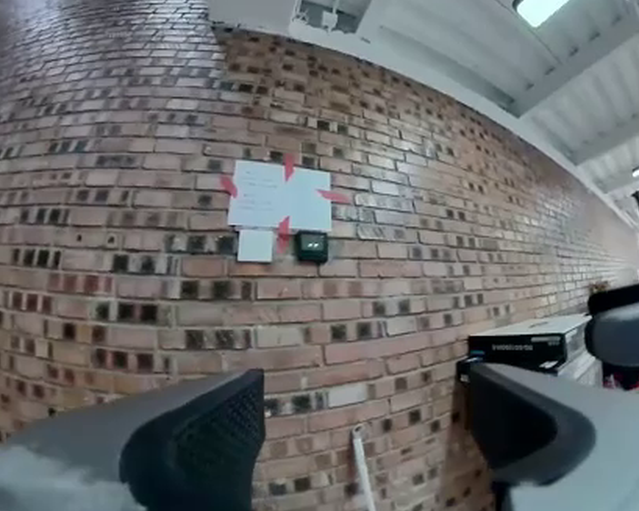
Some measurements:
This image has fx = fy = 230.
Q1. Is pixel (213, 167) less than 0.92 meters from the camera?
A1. Yes

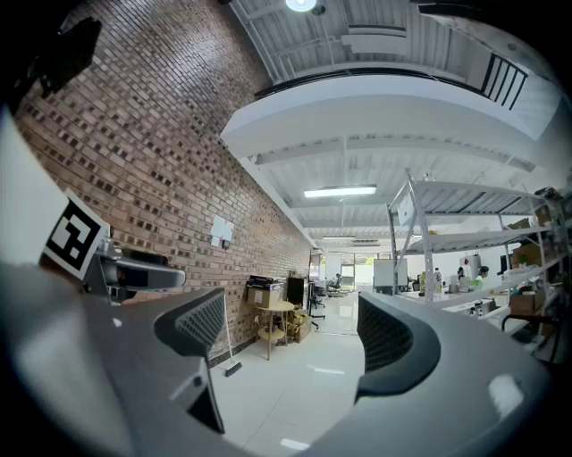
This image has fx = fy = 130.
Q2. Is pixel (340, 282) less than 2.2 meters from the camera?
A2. No

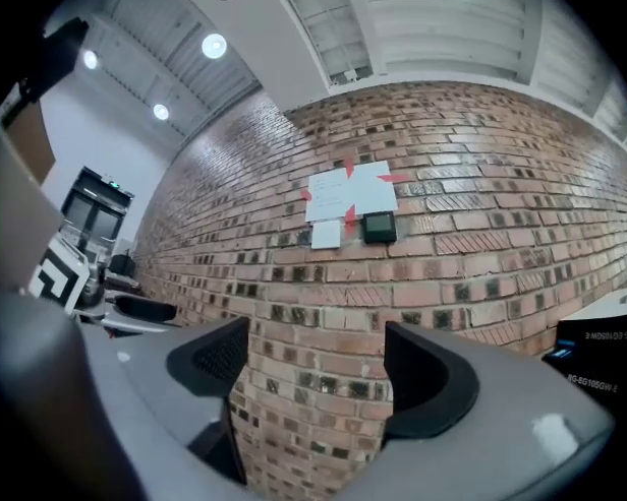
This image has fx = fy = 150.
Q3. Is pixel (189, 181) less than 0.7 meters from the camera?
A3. No

